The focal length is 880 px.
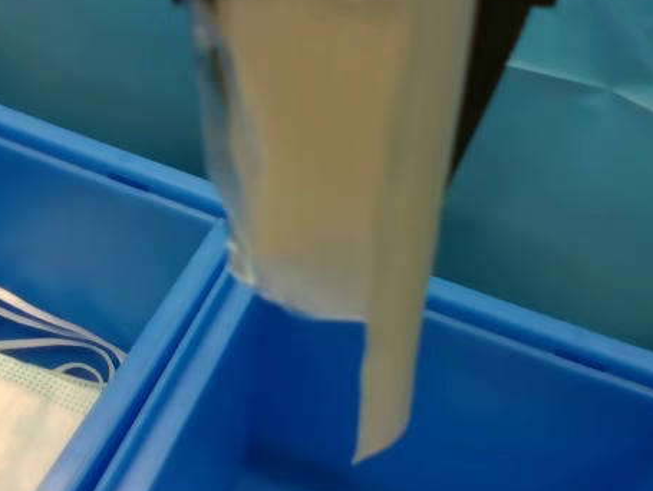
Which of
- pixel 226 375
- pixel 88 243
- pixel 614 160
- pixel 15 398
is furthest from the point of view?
pixel 614 160

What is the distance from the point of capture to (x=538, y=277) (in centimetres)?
44.6

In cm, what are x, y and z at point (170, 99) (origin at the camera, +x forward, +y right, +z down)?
(45.1, -8.0, -7.5)

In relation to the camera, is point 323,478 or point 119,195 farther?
point 323,478

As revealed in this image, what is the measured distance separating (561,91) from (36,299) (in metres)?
0.235

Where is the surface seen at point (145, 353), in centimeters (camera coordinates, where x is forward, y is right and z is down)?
(23.8, -4.9, 2.9)

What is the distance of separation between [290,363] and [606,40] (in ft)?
0.604

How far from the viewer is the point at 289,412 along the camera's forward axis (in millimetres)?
336

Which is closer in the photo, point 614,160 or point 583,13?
point 583,13

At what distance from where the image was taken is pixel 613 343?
10.35 inches

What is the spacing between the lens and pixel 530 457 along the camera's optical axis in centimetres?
29.9

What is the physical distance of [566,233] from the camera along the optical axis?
423mm

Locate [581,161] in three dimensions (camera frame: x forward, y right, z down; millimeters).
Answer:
(396, 114, -37)

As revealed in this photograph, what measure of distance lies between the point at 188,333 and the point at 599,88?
21.8 centimetres

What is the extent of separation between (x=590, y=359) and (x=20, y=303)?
214 mm

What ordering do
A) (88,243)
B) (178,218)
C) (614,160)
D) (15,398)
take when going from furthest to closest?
(614,160), (15,398), (88,243), (178,218)

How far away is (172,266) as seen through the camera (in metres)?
0.310

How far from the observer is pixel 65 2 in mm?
434

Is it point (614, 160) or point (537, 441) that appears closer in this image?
point (537, 441)

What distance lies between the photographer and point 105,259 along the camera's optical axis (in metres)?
0.322

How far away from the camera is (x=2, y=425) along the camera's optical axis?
34.4cm

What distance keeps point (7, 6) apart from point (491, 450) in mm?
323

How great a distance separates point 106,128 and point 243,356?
238 millimetres
